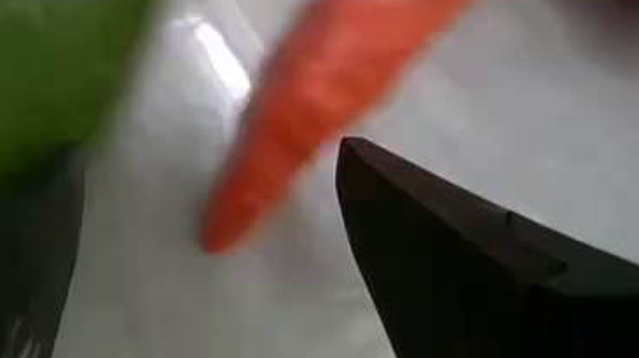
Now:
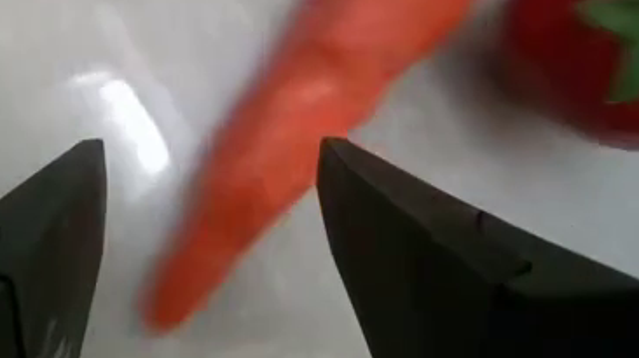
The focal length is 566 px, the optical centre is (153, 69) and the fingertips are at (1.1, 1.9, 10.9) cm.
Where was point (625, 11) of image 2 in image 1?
out of view
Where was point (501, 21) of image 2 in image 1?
out of view
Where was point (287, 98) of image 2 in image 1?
[353, 1]
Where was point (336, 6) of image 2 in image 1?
out of view
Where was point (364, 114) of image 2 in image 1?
[444, 18]
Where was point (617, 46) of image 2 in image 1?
out of view
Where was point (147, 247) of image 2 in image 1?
[208, 165]
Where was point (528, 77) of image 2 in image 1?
out of view
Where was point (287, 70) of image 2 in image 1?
out of view
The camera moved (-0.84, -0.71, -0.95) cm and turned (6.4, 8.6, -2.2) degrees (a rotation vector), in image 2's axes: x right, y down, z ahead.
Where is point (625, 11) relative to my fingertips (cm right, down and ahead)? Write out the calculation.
Match in image 1: out of view, so can't triangulate
Estimated depth ≈ 14.3 cm
Right of the camera ≈ 12.1 cm
Down from the camera ≈ -1.5 cm
From the fingertips = (right, down, depth) − fingertips = (12.1, -1.5, 14.3) − (1.1, 1.9, 10.9) = (11.0, -3.4, 3.4) cm
Between the fingers? no
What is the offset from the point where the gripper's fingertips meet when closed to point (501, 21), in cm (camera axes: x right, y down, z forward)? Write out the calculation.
Match in image 1: out of view, so can't triangulate
Estimated depth ≈ 16.8 cm
Right of the camera = (x − centre x) × depth ÷ focal length = (501 − 153) × 16.8 ÷ 566 = 10.3 cm
Down from the camera = (y − centre y) × depth ÷ focal length = (21 − 69) × 16.8 ÷ 566 = -1.4 cm
From the fingertips = (right, down, depth) − fingertips = (10.3, -1.4, 16.8) − (1.1, 1.9, 10.9) = (9.2, -3.3, 5.9) cm
Between the fingers? no
